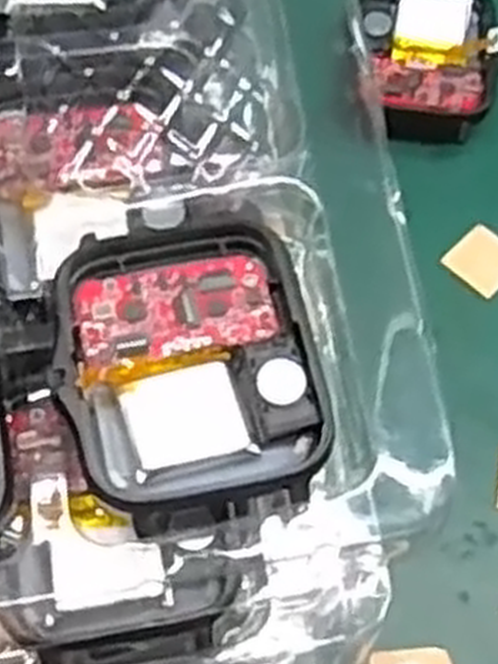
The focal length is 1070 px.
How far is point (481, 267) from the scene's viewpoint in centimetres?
26.8

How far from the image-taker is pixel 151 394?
0.16 m

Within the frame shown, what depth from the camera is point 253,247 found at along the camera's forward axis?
17.1cm

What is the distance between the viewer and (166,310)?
0.17 m

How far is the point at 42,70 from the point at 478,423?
12.8 centimetres

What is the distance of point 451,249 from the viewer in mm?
270

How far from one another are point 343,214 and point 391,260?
0.056ft

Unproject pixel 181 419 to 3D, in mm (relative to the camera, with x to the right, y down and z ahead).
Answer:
(-10, 13, 160)

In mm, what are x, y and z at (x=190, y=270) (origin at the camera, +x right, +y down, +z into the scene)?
(-9, -10, 168)

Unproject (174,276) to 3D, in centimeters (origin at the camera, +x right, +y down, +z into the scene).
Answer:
(-1.2, -0.9, 16.8)

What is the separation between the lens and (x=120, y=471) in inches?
6.22

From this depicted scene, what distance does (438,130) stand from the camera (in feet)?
0.91

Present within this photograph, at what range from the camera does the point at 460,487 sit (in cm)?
24.5

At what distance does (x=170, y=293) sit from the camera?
166 millimetres
